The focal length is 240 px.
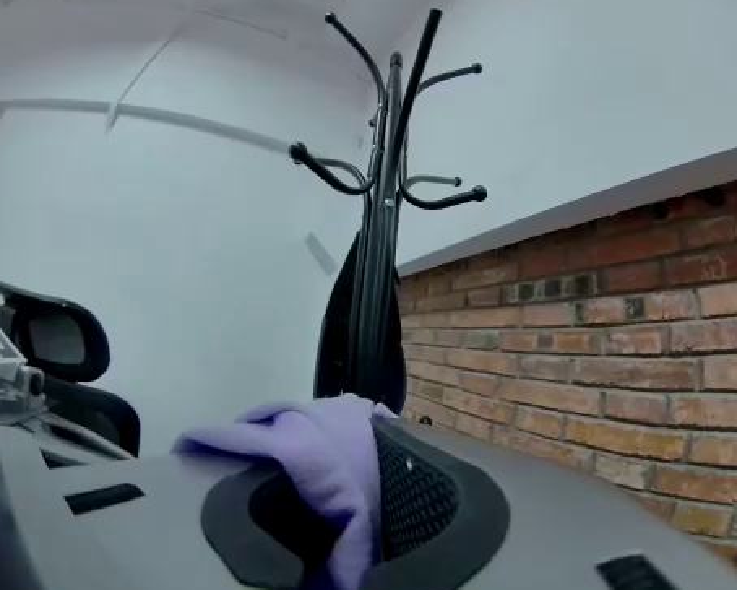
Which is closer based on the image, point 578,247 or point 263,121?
point 578,247

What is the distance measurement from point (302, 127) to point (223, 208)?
2.198 feet

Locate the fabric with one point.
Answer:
(318, 478)

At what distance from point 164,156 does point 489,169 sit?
139.3cm

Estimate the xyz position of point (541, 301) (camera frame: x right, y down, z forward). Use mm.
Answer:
(387, 14, 489)

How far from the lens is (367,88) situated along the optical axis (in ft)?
4.929

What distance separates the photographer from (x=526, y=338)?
504 mm

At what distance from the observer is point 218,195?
101.5 cm

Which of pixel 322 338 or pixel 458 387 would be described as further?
pixel 458 387

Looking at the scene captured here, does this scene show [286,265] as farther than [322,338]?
Yes

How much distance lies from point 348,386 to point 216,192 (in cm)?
117.8

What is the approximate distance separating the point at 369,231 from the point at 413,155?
2.185ft

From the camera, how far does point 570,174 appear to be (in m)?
0.330

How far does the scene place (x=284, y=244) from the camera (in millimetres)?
1141

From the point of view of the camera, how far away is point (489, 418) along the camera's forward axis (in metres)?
0.534

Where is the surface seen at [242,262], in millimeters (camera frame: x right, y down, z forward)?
(-572, -150, 1034)

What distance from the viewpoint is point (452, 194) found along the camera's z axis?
0.603 meters

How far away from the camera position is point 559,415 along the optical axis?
394 millimetres
